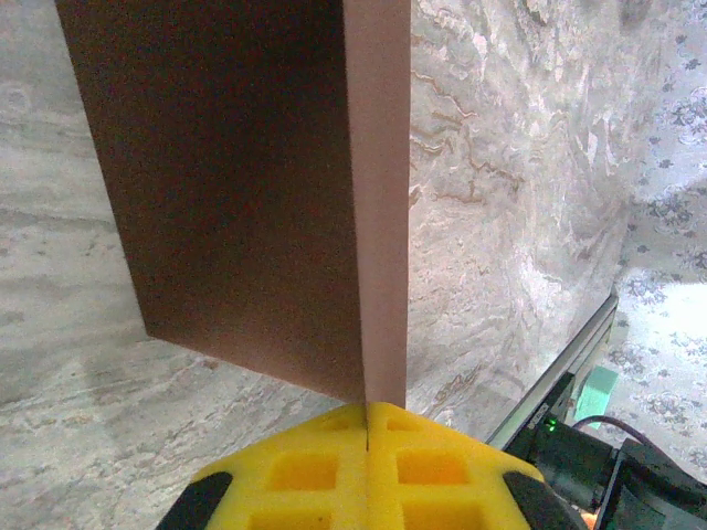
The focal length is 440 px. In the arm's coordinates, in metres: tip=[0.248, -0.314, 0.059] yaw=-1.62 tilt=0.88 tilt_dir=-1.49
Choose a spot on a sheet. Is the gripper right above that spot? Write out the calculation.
Sheet: at (244, 188)
Going straight down, the gripper lands at: (241, 356)
Gap right in the picture ≈ -0.018 m
Gap up in the picture ≈ 0.053 m
Picture right, in the arm's axes = (cos(yaw), sin(yaw)) = (cos(-1.62), sin(-1.62)) = (-0.049, -0.999)
Picture up, in the arm's axes = (-sin(yaw), cos(yaw)) = (0.999, -0.049)
Move = gap right × picture right + gap up × picture up = -0.018 × (-0.049, -0.999) + 0.053 × (0.999, -0.049) = (0.054, 0.015) m
Target = tip + move = (0.248, -0.314) + (0.054, 0.015) = (0.302, -0.299) m
Length of the move = √(0.054² + 0.015²) = 0.056 m
Lined up (within 0.02 m)? 0.056 ≥ 0.02, so no
